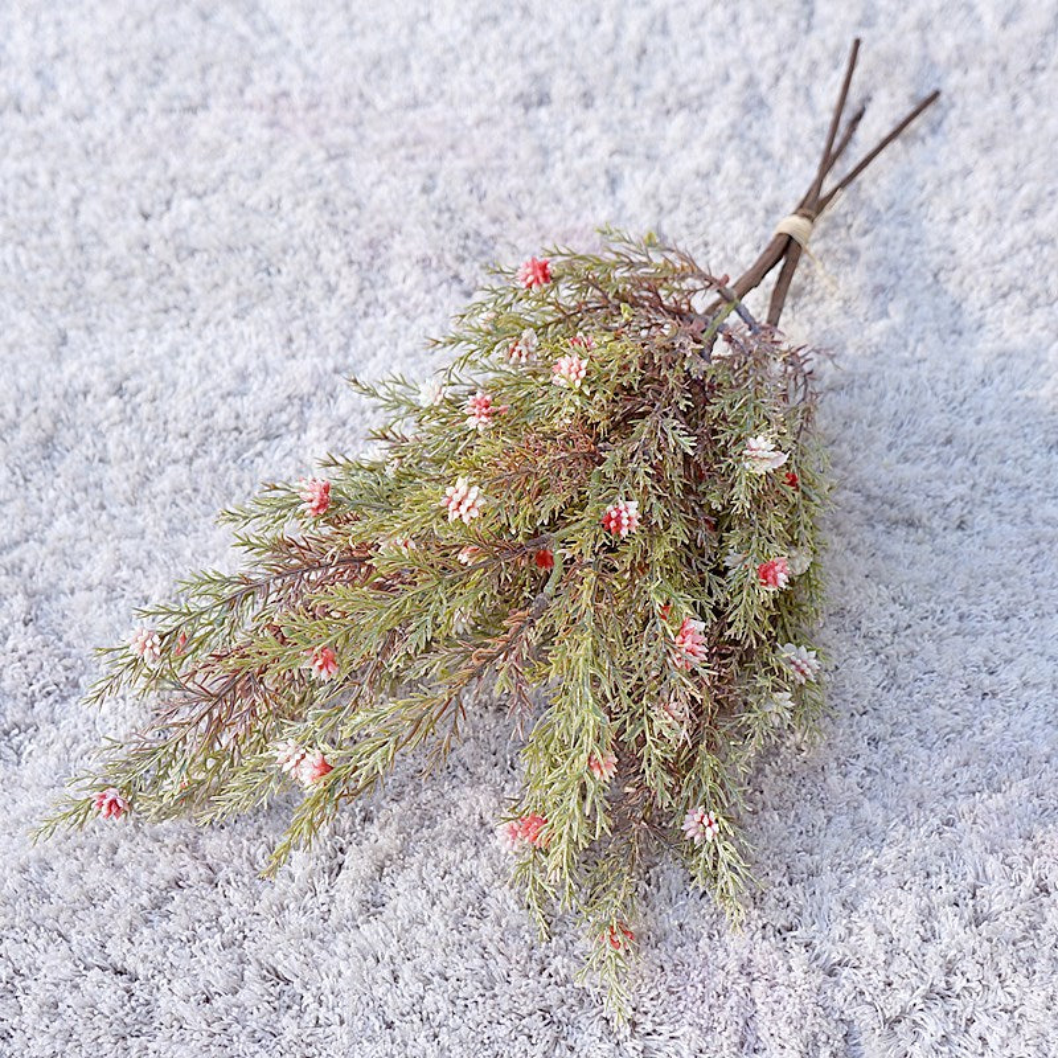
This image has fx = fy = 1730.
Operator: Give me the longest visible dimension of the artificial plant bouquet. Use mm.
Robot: 330 mm
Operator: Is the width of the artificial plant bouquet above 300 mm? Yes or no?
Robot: No
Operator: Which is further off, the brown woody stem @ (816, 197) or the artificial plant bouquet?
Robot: The brown woody stem
